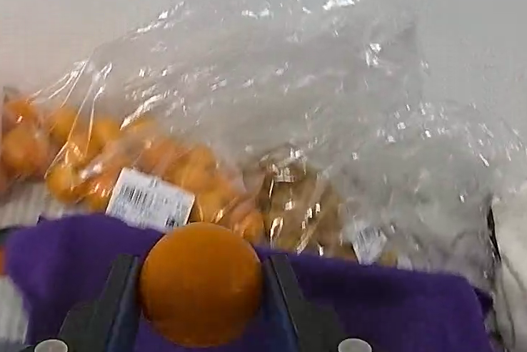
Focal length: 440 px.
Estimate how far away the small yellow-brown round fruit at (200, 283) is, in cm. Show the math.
Physical size ≈ 3.3 cm
Edges: (200, 223), (200, 346)
Size in the image = 346 - 223 = 123 px
Distance from the camera = focal length × physical size / size in the image = 440 × 3.3 / 123 = 11.8 cm
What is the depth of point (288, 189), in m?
0.346
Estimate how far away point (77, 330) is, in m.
0.084
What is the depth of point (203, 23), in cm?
29.3
